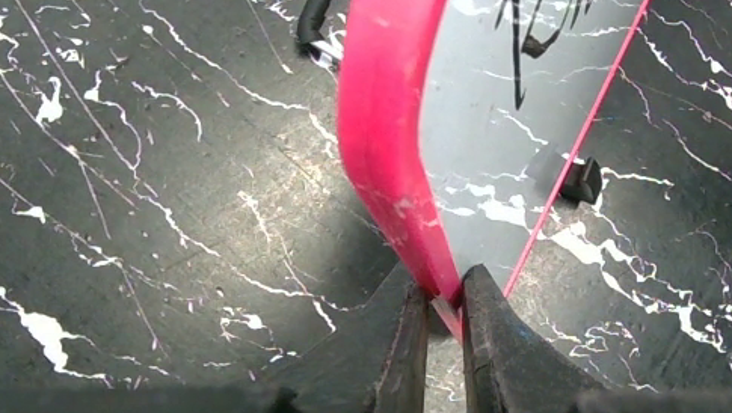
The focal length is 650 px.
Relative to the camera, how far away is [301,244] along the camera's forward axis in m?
0.31

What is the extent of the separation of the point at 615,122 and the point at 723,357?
142mm

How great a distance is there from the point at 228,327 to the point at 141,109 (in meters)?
0.11

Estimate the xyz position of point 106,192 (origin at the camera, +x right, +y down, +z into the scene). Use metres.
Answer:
(-0.113, -0.006, 0.305)

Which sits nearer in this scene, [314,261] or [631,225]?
[314,261]

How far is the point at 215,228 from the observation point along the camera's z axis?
12.15 inches

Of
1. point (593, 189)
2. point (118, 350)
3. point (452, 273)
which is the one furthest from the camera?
point (593, 189)

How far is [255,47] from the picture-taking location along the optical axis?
1.059ft

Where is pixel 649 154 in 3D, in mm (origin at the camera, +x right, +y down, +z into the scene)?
(157, -29, 344)

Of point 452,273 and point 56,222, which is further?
point 56,222

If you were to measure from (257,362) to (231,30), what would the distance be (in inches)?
6.16

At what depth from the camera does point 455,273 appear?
124mm

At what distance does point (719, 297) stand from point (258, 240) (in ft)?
0.81

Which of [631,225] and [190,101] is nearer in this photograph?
[190,101]

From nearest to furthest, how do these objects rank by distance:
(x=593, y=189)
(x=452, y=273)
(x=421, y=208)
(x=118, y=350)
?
(x=421, y=208) < (x=452, y=273) < (x=118, y=350) < (x=593, y=189)

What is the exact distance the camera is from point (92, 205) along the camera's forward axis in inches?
11.96

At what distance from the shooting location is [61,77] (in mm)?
309

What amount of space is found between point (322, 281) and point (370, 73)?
252mm

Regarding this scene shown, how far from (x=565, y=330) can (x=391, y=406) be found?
0.28 m

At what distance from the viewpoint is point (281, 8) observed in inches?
12.88

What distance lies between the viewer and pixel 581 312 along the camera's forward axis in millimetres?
327

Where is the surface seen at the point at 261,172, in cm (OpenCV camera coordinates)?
(-4.7, -1.6, 31.5)

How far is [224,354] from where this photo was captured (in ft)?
0.99
